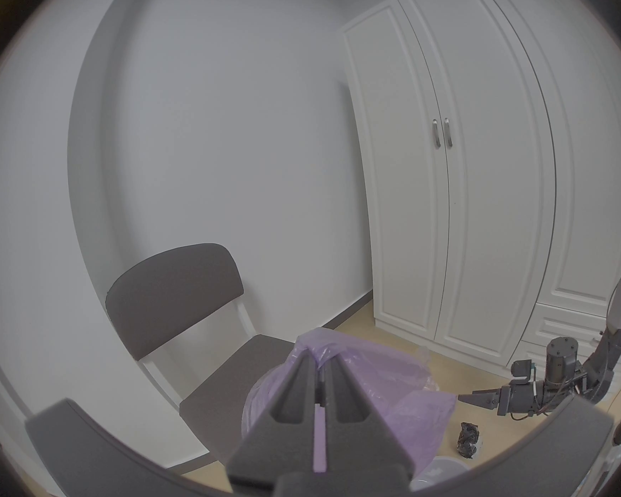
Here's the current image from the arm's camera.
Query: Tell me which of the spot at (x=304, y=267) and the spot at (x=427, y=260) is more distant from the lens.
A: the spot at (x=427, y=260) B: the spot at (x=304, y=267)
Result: B: the spot at (x=304, y=267)
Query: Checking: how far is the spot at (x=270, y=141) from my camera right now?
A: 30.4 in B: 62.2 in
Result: A: 30.4 in
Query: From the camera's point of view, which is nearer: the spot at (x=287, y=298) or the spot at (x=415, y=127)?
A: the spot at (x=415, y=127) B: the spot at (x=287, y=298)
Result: A: the spot at (x=415, y=127)
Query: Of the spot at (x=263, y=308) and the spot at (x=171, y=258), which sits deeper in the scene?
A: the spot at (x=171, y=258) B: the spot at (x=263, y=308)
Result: B: the spot at (x=263, y=308)
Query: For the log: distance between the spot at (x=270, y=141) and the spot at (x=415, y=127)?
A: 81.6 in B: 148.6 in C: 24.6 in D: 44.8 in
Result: C: 24.6 in
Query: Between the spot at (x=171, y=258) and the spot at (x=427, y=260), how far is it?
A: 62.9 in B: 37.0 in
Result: B: 37.0 in
